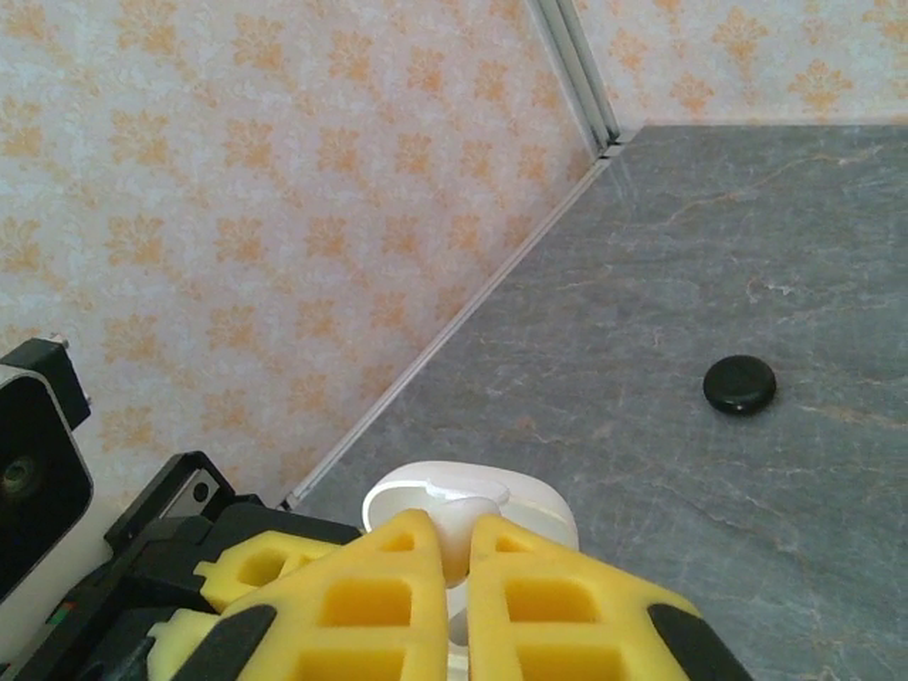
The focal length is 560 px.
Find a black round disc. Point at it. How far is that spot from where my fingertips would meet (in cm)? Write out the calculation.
Where the fingertips would meet: at (461, 544), depth ~ 9.3 cm
Black round disc: at (738, 385), depth ~ 40.5 cm
Ahead = object depth - fingertip depth = 40.5 - 9.3 = 31.2 cm
Right of the fingertips ~ 20.4 cm
Down from the fingertips ~ 0.1 cm
Total distance = sqrt(ahead**2 + right**2 + down**2) = sqrt(31.2**2 + 20.4**2 + 0.1**2) = 37.3 cm
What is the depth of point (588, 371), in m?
0.510
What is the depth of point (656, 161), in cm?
67.0
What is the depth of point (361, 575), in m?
0.071
